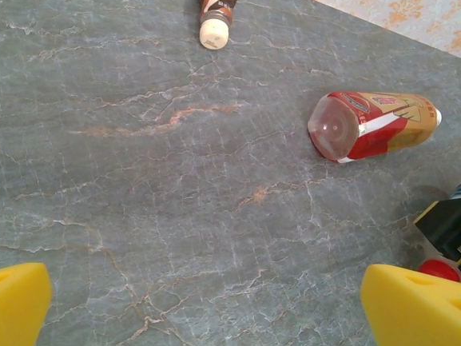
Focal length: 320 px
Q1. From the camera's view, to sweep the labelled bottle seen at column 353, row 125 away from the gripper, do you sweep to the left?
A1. no

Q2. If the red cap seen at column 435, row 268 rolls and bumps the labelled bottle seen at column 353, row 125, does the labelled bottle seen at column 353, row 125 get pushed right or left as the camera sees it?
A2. left

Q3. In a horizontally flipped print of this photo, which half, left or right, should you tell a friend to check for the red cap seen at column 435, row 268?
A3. left

